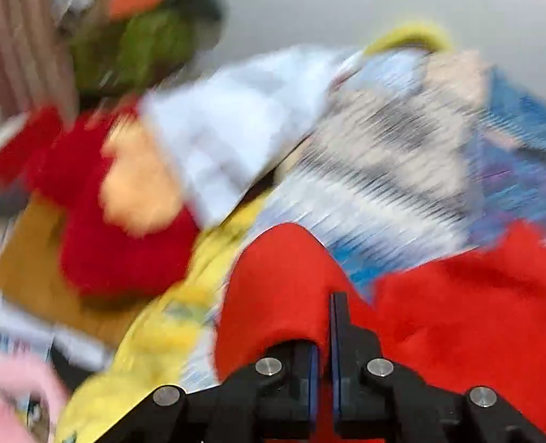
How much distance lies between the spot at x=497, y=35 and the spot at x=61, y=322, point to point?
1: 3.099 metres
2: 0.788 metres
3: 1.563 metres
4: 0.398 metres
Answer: 3
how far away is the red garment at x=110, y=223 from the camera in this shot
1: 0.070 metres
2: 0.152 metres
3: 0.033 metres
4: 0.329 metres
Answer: 4
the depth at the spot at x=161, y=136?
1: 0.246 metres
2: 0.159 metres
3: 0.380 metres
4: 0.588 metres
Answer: 3
